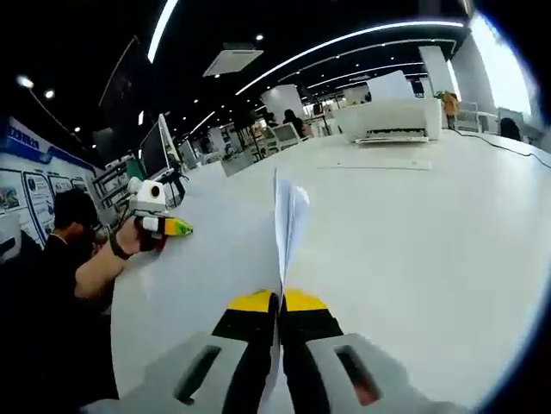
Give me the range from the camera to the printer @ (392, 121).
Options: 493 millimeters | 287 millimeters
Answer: 493 millimeters
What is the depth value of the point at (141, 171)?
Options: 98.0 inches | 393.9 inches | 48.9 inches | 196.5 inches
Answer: 48.9 inches
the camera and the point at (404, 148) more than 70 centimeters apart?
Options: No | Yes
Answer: No
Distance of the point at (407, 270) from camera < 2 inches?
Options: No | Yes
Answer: No
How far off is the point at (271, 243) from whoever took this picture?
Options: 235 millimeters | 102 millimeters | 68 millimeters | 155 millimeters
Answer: 235 millimeters
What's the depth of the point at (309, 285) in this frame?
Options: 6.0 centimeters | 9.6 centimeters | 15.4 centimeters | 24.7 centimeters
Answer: 15.4 centimeters
